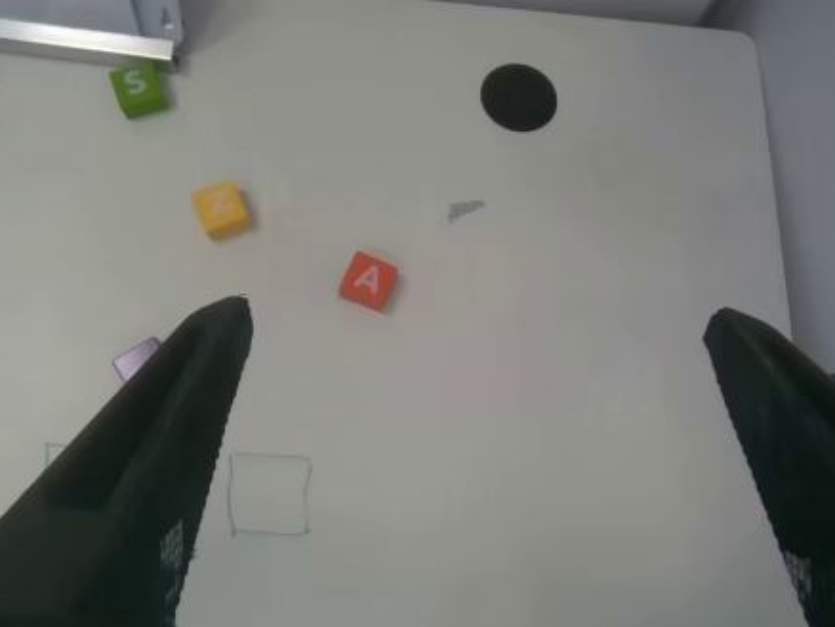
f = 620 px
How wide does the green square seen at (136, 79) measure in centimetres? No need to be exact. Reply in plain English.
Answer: Somewhere near 3 cm.
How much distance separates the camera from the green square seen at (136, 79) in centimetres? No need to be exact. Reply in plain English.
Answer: About 42 cm.
